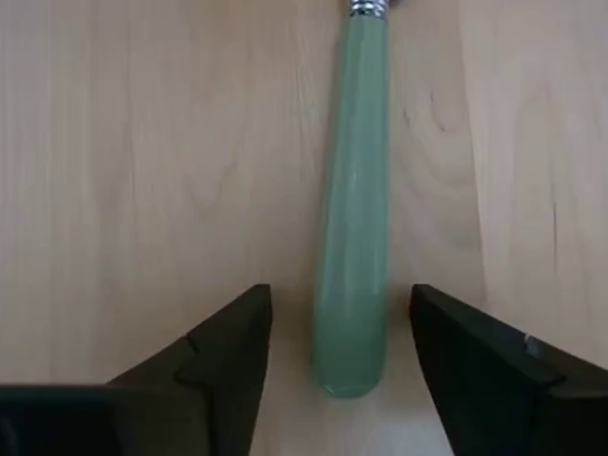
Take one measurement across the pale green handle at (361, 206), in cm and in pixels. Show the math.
Actual size ≈ 1.5 cm
Edges: (326, 205), (387, 207)
Size in pixels = √((387 - 326)² + (207 - 205)²) = 61 px
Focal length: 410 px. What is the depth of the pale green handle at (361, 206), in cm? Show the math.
Distance = focal length · actual size / size in pixels = 410 · 1.5 / 61 = 10.1 cm
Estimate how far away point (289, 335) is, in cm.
10.3
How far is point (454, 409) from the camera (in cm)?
8.3
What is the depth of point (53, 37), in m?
0.10
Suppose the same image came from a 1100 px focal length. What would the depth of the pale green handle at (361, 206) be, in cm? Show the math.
Distance = focal length · actual size / size in pixels = 1100 · 1.5 / 61 = 27.0 cm
